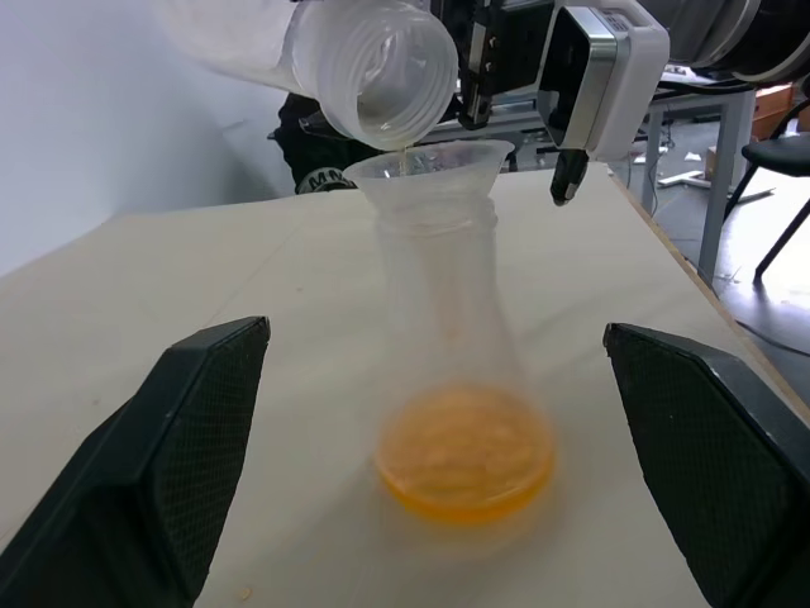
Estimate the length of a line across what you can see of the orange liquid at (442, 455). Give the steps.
Physical size ≈ 8.4 cm
Edge pixels: (376, 455), (553, 455)
Apparent size = 553 − 376 = 177 px
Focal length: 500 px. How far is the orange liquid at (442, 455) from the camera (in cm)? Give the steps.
Distance = focal length × physical size ÷ apparent size = 500 × 8.4 ÷ 177 = 23.7 cm
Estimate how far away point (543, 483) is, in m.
0.214
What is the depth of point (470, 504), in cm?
20.7
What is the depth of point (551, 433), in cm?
23.8
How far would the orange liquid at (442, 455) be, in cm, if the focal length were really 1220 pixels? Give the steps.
Distance = focal length × physical size ÷ apparent size = 1220 × 8.4 ÷ 177 = 57.9 cm
